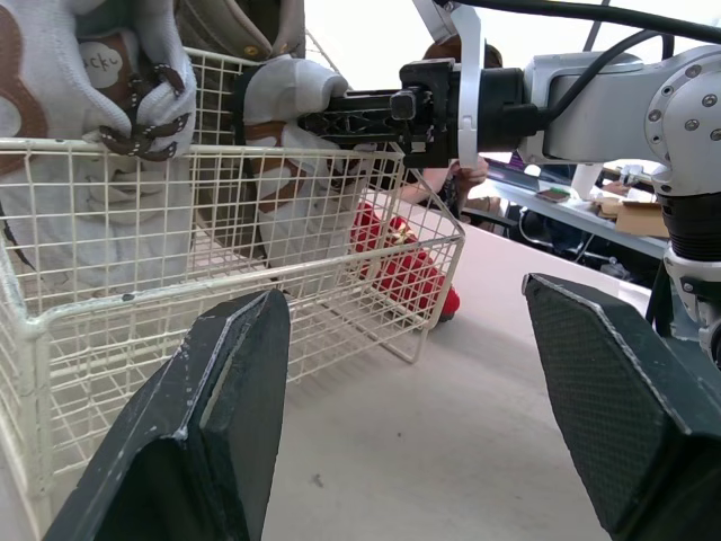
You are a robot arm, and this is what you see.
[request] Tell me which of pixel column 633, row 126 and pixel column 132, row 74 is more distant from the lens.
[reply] Pixel column 633, row 126
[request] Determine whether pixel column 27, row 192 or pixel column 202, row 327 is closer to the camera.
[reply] Pixel column 202, row 327
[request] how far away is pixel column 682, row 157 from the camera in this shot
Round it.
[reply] ~0.22 meters
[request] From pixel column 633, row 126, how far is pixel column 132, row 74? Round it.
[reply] ~0.24 meters
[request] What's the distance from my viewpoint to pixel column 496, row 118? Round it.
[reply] ~0.25 meters
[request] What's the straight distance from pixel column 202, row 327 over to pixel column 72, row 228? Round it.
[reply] ~0.18 meters
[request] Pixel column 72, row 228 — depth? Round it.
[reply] ~0.21 meters
